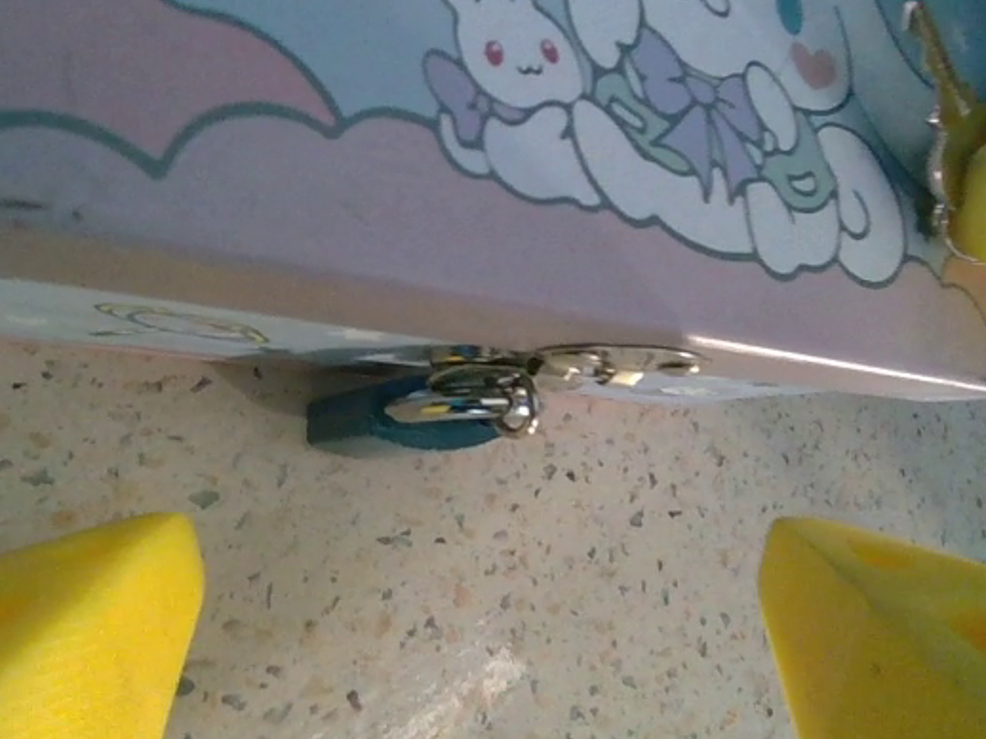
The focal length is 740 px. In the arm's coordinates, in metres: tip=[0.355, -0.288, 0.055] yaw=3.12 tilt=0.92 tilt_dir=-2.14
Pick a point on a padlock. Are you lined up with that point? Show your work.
Padlock: pixel (402, 414)
Where the gripper would land if lowered vertically: (341, 537)
Error right in the image: about -0.006 m, ignoring height (the point only appears right of the landing spot because of the viewpoint)
Error up in the image: about 0.018 m
Image right, in the arm's axes = (cos(yaw), sin(yaw)) = (cos(3.12), sin(3.12)) = (-1.000, 0.022)
Image up, in the arm's axes = (-sin(yaw), cos(yaw)) = (-0.022, -1.000)
Move = error right * image right + error up * image up = -0.006 * (-1.000, 0.022) + 0.018 * (-0.022, -1.000) = (0.006, -0.018) m
Goal = tip + move = (0.355, -0.288) + (0.006, -0.018) = (0.361, -0.306) m
Length of the move = sqrt(0.006^2 + (-0.018)^2) = 0.019 m
Lined up (within 0.02 m)? 0.019 < 0.02, so yes
